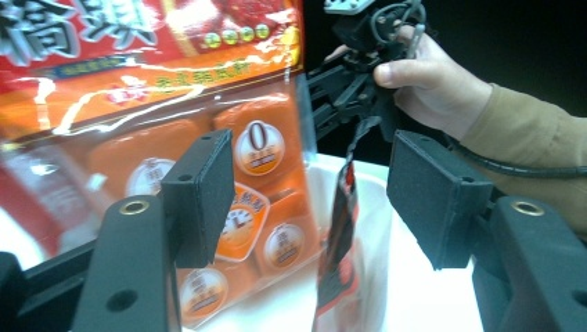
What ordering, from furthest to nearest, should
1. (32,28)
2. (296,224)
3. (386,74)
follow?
(386,74)
(296,224)
(32,28)

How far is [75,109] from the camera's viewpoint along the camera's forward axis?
0.481 feet

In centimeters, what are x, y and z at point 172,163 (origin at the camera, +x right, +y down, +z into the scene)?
(-6.9, -0.1, 17.4)

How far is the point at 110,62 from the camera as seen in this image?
15.2 centimetres

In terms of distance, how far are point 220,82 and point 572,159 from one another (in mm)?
325

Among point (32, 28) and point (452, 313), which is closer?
point (32, 28)

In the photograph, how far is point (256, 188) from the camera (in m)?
0.210

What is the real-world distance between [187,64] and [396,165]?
13.1cm

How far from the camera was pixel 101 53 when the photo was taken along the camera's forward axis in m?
0.149

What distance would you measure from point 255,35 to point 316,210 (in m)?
0.150

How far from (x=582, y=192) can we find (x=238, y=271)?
325 mm

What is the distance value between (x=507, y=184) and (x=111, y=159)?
1.166 ft

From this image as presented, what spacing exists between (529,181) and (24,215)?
40.9 cm

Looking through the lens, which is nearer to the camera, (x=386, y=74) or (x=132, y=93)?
(x=132, y=93)

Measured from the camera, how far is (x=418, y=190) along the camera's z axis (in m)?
0.092

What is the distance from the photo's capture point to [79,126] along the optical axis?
0.148 meters

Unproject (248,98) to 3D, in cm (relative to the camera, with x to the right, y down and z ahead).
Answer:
(-2.8, -4.3, 19.4)

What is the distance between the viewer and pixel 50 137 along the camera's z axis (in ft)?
0.472

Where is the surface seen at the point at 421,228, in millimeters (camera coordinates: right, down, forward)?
(39, 19, 91)

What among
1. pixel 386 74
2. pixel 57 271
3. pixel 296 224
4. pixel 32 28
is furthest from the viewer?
pixel 386 74

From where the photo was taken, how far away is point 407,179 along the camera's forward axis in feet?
0.323

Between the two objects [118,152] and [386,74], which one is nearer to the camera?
[118,152]

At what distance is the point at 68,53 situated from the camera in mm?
142
